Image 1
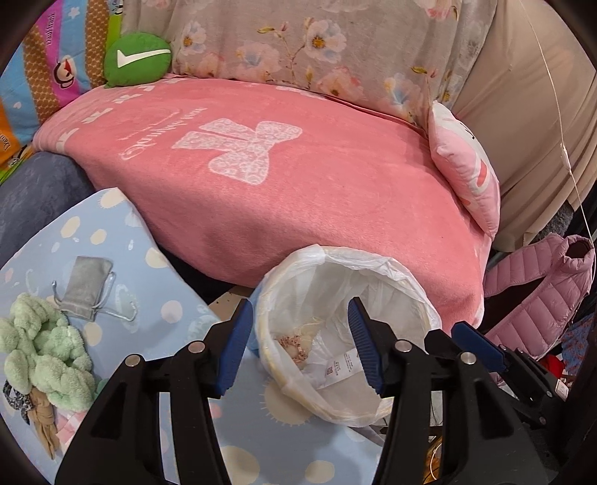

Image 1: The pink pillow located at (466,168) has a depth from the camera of 46.8 cm.
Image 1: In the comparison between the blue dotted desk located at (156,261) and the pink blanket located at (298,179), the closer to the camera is the blue dotted desk.
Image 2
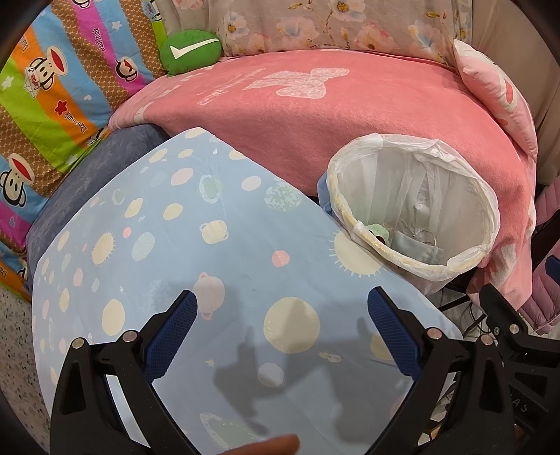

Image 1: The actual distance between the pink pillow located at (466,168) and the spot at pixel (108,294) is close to 79.1 cm.
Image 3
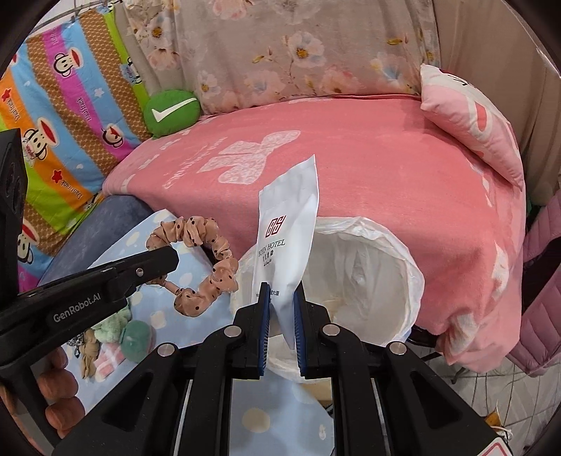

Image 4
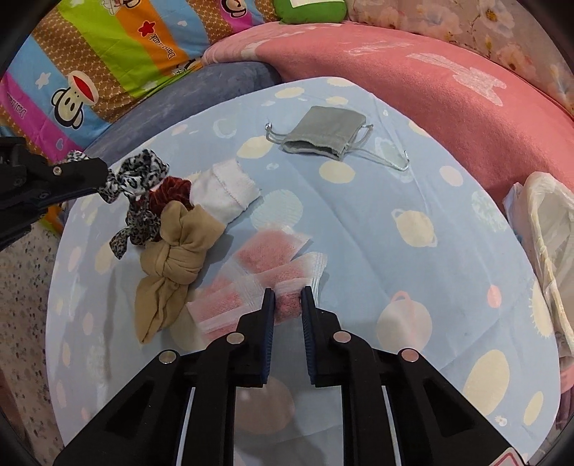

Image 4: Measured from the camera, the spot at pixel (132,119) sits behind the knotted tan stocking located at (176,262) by 38.1 cm.
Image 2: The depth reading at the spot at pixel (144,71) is 74.8 cm.
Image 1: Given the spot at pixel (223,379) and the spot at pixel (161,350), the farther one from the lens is the spot at pixel (161,350).
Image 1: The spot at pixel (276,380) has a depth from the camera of 21.5 cm.
